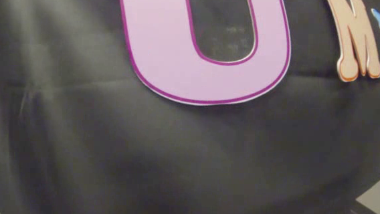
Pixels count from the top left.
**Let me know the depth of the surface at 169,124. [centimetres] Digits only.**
35.0

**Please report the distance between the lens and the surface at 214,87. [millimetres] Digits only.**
354

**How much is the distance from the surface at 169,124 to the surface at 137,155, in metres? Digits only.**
0.078

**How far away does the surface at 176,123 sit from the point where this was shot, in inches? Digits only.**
13.9

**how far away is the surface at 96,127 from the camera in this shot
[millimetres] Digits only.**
321

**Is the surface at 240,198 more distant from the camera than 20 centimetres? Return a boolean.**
true

